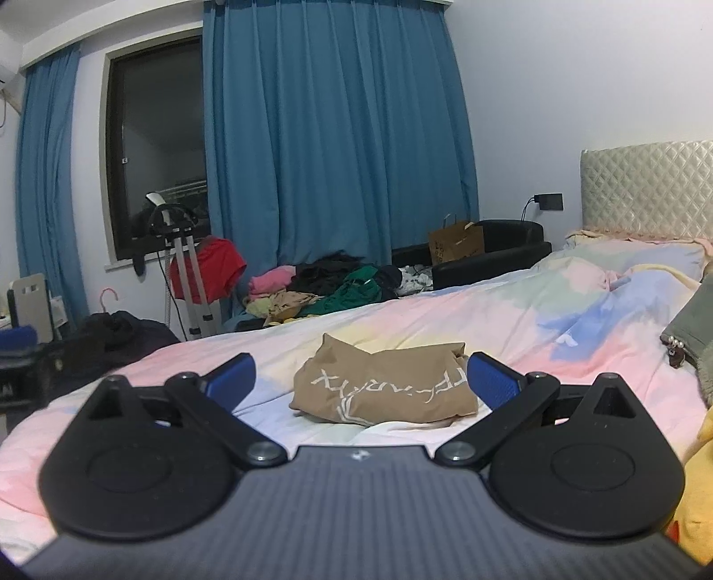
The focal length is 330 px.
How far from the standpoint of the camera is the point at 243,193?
5.347 feet

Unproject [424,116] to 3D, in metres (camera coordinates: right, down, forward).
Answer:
(0.387, -0.984, 1.854)

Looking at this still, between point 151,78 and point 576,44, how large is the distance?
237.6 cm

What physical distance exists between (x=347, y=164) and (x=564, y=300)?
141.2 centimetres

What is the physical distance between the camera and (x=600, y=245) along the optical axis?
0.933 m

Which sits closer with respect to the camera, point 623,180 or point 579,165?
point 623,180

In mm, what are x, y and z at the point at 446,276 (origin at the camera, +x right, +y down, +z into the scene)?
(341, 1, 1318)

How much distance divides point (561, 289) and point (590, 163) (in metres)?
0.727

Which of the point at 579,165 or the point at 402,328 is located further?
the point at 579,165

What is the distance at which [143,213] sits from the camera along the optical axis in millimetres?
1691

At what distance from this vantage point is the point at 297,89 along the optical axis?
163.4cm

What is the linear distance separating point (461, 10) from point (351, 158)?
1.292m

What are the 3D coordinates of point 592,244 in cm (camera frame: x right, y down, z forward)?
(81.6, -11.4, 96.7)

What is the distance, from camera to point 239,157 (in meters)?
1.598

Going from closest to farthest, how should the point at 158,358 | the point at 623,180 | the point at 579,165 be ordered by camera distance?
1. the point at 158,358
2. the point at 623,180
3. the point at 579,165

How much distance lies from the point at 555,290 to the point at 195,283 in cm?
137.6

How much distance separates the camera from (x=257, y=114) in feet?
5.234

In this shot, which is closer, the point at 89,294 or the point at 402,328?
the point at 402,328

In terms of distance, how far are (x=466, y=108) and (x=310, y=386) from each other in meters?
2.019

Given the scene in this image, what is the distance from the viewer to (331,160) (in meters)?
1.757

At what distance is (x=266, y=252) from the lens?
1691mm

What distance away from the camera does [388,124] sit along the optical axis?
180.1 centimetres

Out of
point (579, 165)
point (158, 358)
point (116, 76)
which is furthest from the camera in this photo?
point (116, 76)
